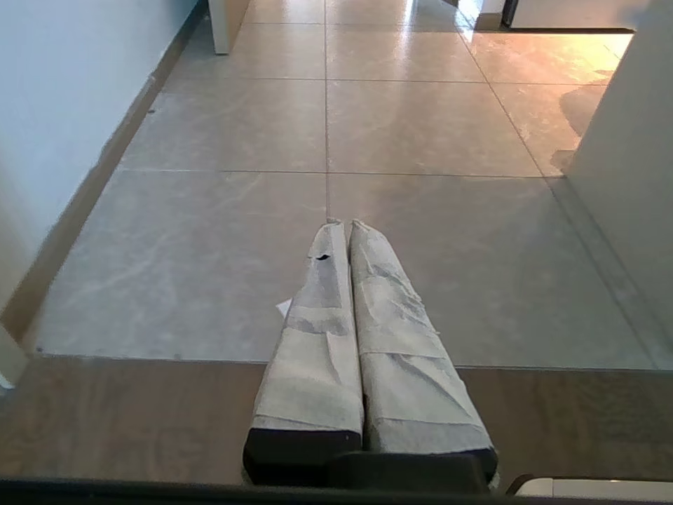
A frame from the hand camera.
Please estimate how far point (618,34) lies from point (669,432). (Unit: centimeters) 203.4
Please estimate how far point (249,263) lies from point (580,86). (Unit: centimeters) 149.0
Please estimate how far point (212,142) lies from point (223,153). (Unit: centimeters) 7.5
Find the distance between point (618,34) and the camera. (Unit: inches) 86.7
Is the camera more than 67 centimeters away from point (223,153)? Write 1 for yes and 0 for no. 1
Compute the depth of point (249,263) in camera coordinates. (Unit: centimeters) 104.0
